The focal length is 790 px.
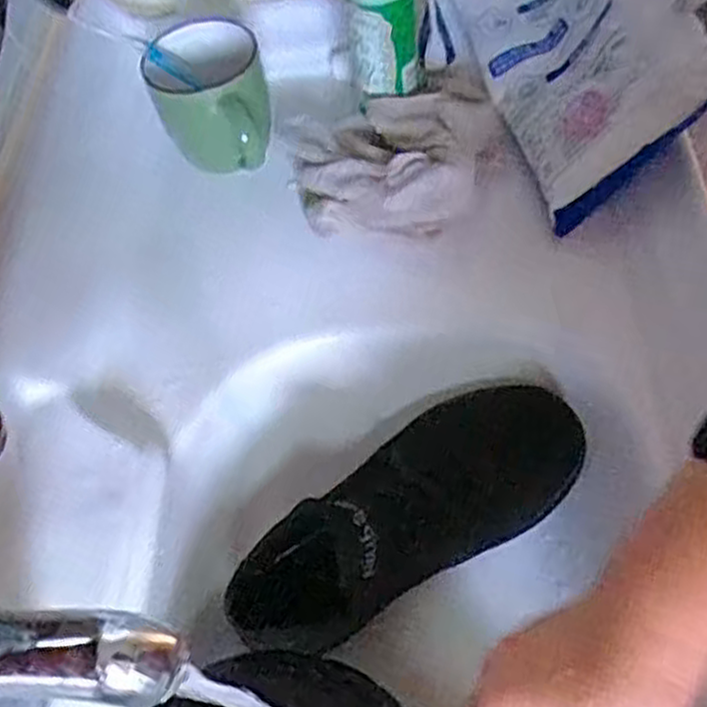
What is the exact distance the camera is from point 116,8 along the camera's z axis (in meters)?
0.665

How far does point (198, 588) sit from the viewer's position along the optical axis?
0.531m

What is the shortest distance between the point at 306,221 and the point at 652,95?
252mm

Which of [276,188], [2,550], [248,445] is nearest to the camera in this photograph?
[2,550]

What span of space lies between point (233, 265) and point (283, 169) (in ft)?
0.286

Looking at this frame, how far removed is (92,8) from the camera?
0.661m

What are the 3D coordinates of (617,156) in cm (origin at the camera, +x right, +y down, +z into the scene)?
(17.3, -12.9, 51.4)

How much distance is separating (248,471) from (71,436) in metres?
0.124

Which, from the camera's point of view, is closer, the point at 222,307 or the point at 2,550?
the point at 2,550

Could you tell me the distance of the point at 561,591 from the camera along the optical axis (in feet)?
1.639

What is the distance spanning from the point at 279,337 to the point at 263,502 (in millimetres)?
117

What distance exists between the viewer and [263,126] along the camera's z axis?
58.5cm

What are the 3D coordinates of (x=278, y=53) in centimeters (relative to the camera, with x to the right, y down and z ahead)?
(-6.4, -25.7, 67.1)

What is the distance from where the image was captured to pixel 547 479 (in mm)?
493

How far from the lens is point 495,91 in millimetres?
597

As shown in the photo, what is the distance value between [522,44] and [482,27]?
0.034 m

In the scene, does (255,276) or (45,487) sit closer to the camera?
(45,487)

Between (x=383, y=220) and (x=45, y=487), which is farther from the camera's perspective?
(x=383, y=220)

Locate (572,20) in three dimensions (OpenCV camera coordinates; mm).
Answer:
(158, -239, 564)

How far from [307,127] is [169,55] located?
0.375 feet

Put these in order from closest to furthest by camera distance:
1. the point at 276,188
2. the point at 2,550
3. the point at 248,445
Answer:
the point at 2,550 < the point at 248,445 < the point at 276,188

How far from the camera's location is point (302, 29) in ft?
2.183

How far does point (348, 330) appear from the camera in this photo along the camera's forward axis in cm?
54.2
